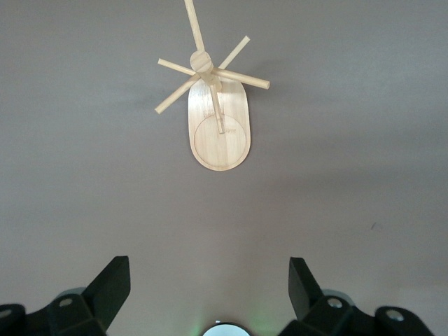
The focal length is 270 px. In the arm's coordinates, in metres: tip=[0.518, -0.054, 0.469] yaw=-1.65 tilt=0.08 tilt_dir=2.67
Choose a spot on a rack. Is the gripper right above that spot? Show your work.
Rack: at (215, 105)
Going straight down, the gripper lands at: (228, 165)
Offset right in the image ≈ -0.014 m
Offset up in the image ≈ 0.122 m
Image right, in the arm's axes = (cos(yaw), sin(yaw)) = (cos(-1.65), sin(-1.65)) = (-0.079, -0.997)
Image up, in the arm's axes = (-sin(yaw), cos(yaw)) = (0.997, -0.079)
Move = offset right × image right + offset up × image up = -0.014 × (-0.079, -0.997) + 0.122 × (0.997, -0.079) = (0.123, 0.004) m
Target = tip + move = (0.518, -0.054) + (0.123, 0.004) = (0.641, -0.050) m
Length of the move = √(0.123² + 0.004²) = 0.123 m
Lined up (within 0.02 m)? 0.123 ≥ 0.02, so no
